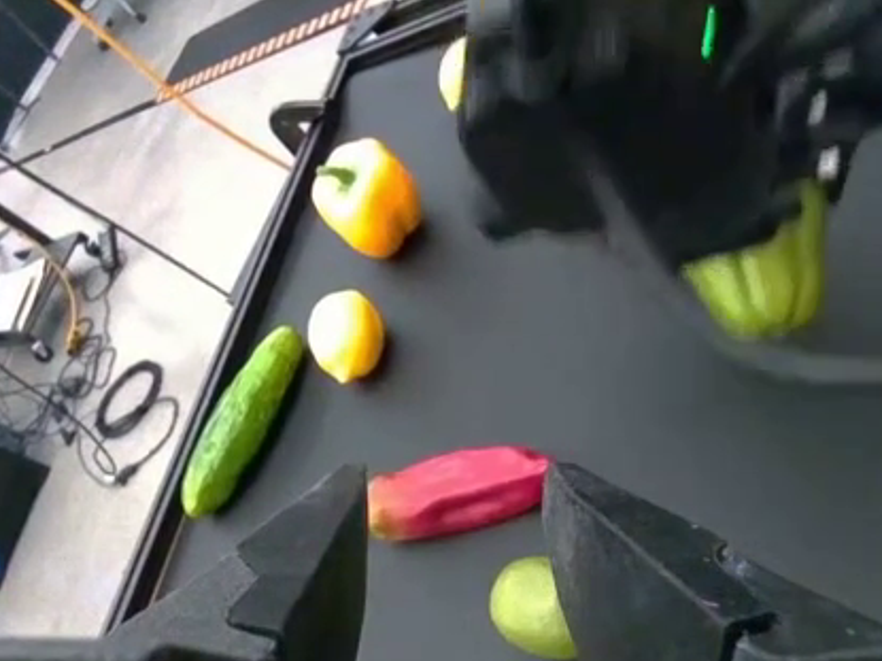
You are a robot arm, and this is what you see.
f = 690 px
Along the camera's viewing axis, the chili is 389 millimeters out.
